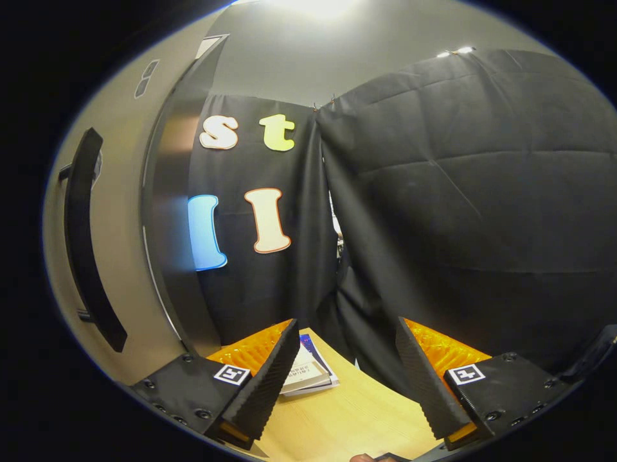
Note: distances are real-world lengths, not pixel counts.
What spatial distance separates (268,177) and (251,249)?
1.210 feet

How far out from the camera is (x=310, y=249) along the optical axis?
94.0cm

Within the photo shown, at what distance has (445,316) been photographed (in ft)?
1.61

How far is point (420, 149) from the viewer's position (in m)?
0.51

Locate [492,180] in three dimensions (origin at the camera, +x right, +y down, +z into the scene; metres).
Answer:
(0.453, -0.154, 0.340)

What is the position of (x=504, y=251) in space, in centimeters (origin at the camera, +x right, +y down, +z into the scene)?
(48.6, 5.9, 33.0)

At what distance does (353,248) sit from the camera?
836mm

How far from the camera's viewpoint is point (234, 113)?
800 mm

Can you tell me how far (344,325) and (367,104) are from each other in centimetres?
118.7

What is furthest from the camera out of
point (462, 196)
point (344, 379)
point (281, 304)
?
point (281, 304)

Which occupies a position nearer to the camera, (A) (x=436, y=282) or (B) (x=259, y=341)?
(B) (x=259, y=341)

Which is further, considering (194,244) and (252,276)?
(252,276)

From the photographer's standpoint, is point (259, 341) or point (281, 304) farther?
point (281, 304)

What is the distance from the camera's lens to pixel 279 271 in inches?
34.23

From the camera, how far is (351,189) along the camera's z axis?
0.82 m

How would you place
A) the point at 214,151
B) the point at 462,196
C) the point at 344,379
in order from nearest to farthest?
the point at 462,196, the point at 344,379, the point at 214,151

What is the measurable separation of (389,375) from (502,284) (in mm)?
730

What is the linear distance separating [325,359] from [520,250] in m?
0.76

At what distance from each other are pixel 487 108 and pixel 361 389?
41.76 inches

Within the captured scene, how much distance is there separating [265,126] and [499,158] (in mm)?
997

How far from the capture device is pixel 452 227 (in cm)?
45.8

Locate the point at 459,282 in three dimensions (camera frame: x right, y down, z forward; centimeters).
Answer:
(43.0, 17.1, 45.2)

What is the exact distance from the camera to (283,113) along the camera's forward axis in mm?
945
